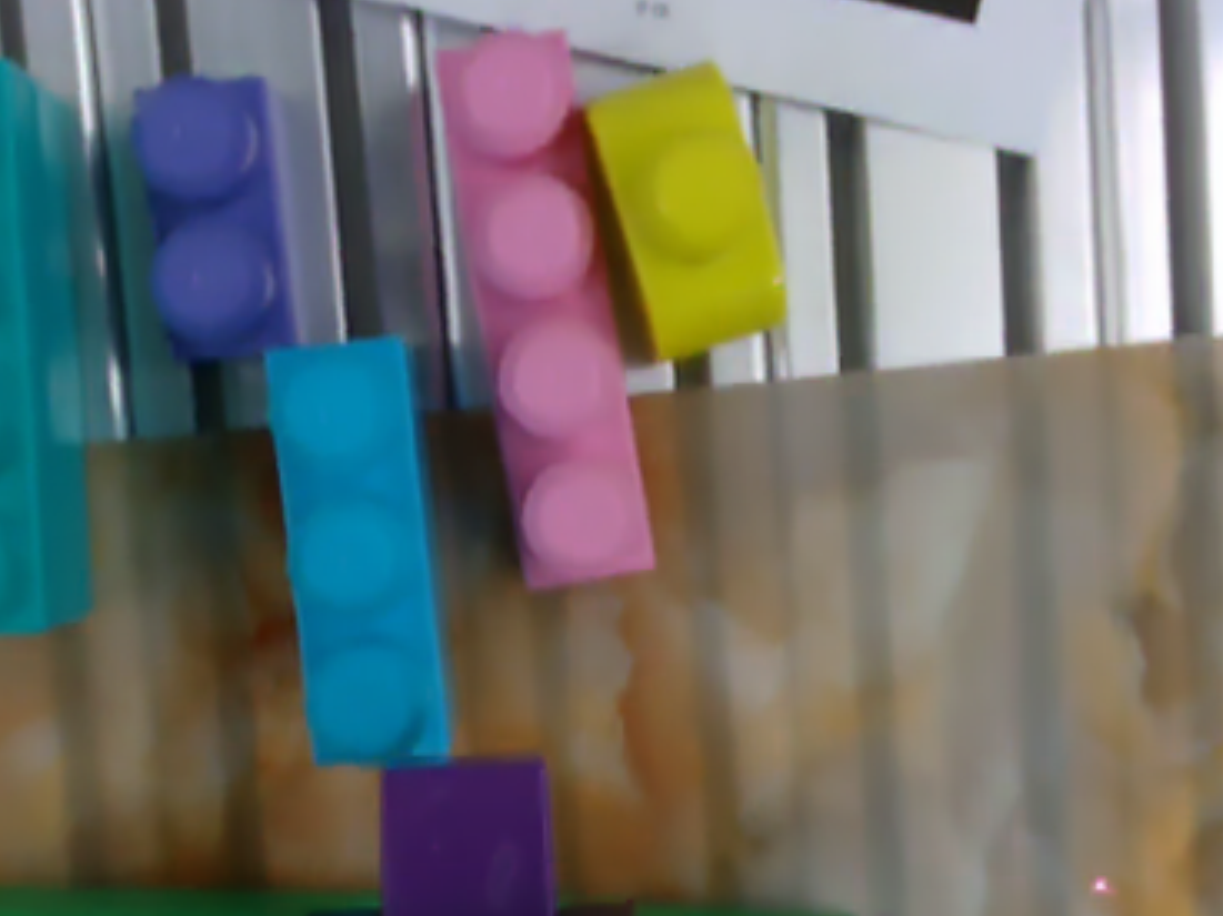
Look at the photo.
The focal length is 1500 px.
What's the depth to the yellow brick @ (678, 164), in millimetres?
The estimated depth of the yellow brick @ (678, 164) from the camera is 314 mm.
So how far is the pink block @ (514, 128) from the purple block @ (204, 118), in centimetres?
Measured in 3D, the distance from the pink block @ (514, 128) to the purple block @ (204, 118) is 6.8 cm.
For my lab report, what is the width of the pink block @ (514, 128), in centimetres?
From the image, the width of the pink block @ (514, 128) is estimated at 3.0 cm.
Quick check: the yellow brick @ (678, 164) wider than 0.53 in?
Yes.
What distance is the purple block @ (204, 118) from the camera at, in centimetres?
Measured from the camera, the purple block @ (204, 118) is 32.9 cm away.
